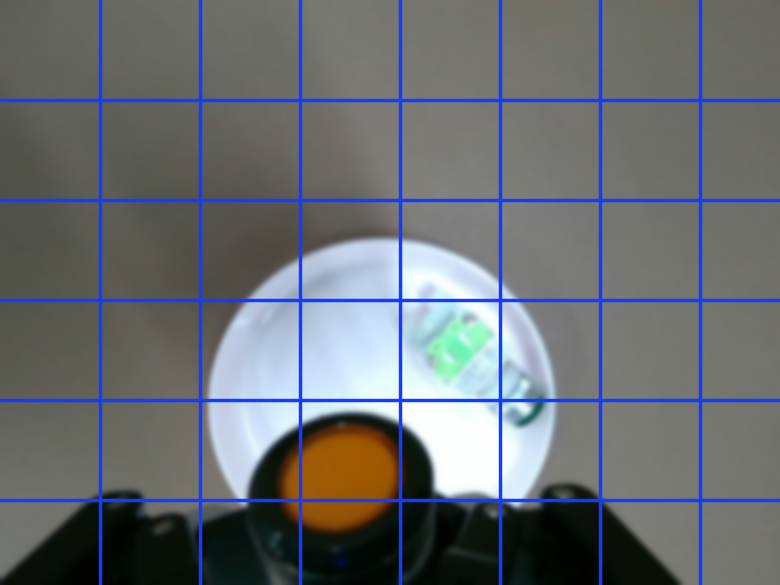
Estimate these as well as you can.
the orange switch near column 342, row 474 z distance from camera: 4.0 inches
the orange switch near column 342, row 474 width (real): 1.1 inches
